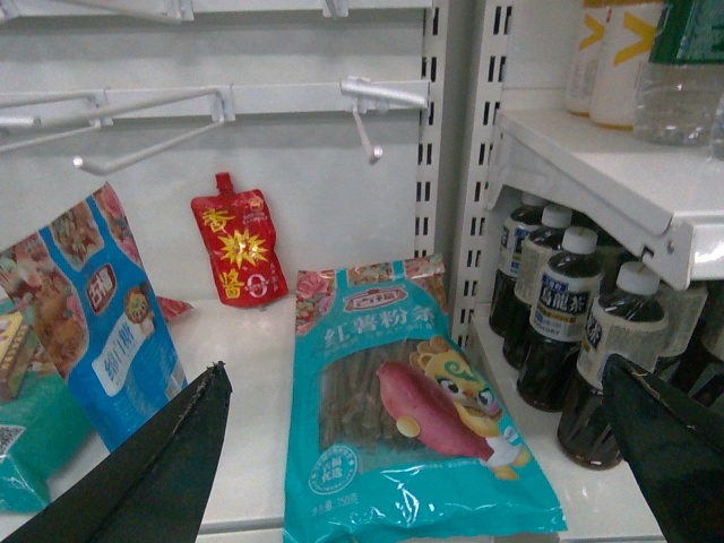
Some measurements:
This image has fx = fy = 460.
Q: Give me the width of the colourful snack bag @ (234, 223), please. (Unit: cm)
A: 8.8 cm
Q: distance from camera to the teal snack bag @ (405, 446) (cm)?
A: 35.9 cm
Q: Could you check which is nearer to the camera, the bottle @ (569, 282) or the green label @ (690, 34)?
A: the green label
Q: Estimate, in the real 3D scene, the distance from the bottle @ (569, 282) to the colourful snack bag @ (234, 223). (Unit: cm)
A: 39.4 cm
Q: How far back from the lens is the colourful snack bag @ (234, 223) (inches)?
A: 22.5 in
